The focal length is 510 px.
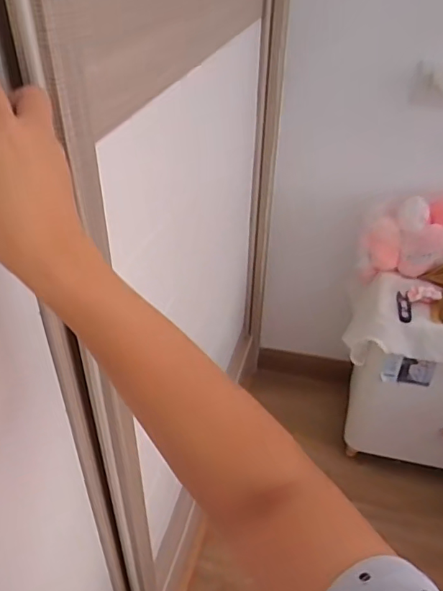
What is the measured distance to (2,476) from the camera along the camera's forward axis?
1.396 feet

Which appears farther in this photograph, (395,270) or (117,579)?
(395,270)

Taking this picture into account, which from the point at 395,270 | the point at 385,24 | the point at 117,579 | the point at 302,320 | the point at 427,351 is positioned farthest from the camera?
the point at 302,320

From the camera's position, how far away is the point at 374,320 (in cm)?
107.0

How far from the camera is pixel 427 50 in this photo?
1.42 metres

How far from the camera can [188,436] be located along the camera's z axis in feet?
1.01

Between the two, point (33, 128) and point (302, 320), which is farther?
point (302, 320)

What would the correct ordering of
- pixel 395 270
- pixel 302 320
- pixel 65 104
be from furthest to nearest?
pixel 302 320 > pixel 395 270 > pixel 65 104

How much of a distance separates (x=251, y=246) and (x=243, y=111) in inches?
12.36

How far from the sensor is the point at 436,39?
1.39 meters

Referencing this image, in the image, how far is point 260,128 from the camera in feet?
3.82

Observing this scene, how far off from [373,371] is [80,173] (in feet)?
2.82

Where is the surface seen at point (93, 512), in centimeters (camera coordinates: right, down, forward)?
(-17.2, 29.1, 64.0)

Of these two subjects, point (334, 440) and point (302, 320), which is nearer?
point (334, 440)

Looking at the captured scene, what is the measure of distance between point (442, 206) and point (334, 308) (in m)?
0.72

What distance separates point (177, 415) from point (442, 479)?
1089 millimetres

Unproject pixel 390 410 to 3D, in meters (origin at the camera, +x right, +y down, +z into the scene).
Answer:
(0.374, 0.261, 1.133)

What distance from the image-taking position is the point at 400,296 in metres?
1.09

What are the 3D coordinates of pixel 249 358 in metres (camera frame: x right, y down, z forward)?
(0.082, 0.191, 1.507)

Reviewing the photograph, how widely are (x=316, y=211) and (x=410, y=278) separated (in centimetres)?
79.6

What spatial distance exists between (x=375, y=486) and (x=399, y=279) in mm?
520

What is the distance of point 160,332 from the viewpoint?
31.8 centimetres

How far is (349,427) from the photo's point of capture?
122.4 cm
